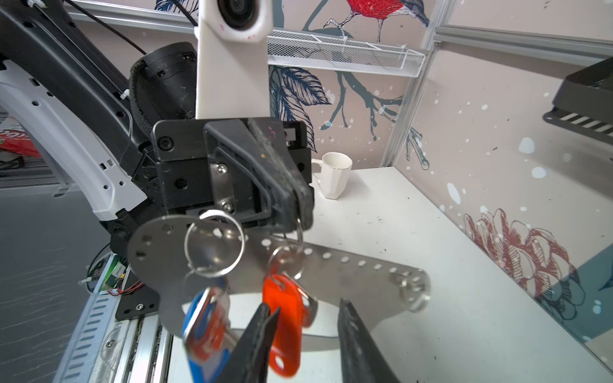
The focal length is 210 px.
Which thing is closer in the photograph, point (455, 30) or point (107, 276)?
point (107, 276)

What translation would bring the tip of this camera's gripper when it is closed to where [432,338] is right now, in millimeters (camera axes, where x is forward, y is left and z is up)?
(288, -226, -199)

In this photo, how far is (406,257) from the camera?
0.512 metres

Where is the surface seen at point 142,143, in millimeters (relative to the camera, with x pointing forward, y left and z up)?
(214, 163, 42)

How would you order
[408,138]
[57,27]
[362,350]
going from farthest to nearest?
[408,138]
[57,27]
[362,350]

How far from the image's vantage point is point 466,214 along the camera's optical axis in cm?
62.7

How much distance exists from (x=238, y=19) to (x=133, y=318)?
440mm

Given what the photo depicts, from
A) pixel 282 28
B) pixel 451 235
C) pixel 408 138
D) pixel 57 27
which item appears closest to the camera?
pixel 57 27

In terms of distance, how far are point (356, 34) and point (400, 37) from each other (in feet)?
0.485

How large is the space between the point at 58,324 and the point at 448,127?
957mm

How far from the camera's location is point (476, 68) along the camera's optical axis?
1.876 feet

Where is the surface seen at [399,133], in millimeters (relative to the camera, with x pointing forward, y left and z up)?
(817, -357, 194)

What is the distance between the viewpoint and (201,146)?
0.407 feet

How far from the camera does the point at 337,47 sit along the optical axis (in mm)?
564

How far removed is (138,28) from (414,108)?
0.806 meters

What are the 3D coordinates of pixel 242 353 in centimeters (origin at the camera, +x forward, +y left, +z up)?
(6.5, 1.9, -4.7)

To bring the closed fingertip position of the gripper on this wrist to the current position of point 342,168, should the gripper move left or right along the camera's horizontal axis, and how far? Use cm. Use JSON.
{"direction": "right", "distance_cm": 10.6}

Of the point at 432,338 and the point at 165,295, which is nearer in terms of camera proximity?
the point at 165,295

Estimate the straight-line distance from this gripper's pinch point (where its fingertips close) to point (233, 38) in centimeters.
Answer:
13.2

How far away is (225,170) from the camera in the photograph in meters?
0.123

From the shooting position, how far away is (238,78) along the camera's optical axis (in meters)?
0.135

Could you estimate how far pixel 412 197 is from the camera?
698mm

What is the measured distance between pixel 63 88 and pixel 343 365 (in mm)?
318

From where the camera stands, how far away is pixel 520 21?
1.569ft

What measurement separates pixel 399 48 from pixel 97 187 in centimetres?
72.6

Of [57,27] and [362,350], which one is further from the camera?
[57,27]

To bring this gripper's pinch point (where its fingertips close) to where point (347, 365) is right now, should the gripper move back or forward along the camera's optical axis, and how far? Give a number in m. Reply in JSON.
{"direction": "back", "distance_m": 0.018}
